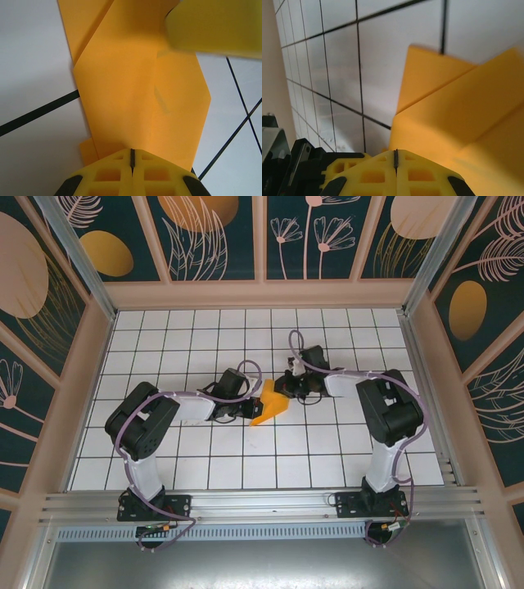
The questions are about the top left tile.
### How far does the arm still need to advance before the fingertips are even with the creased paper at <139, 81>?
1.2 inches

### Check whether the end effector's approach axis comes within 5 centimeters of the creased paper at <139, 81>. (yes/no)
yes

